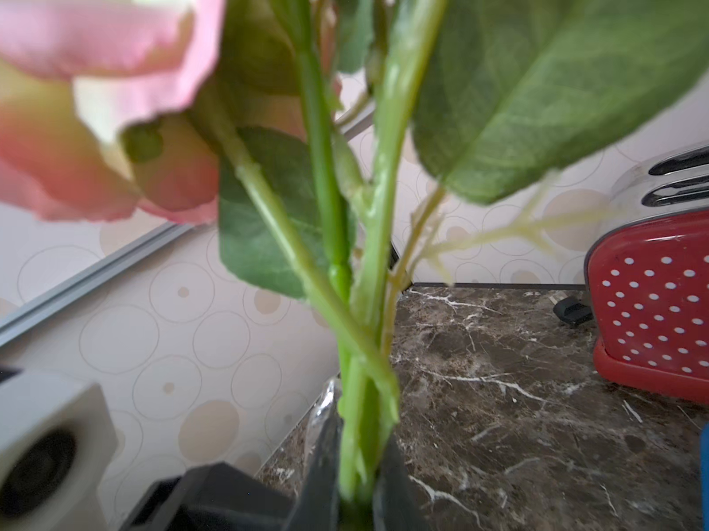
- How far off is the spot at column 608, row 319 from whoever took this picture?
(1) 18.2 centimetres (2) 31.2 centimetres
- (2)
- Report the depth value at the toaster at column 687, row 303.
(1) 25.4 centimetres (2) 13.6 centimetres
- (1)
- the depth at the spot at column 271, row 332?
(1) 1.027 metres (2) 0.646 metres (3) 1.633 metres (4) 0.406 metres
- (2)
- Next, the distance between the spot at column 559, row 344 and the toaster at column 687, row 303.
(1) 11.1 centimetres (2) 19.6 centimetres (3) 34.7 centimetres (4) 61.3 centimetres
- (2)
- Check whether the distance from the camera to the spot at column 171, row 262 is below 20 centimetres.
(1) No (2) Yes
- (1)
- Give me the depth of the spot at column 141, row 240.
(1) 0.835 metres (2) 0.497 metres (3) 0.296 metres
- (2)
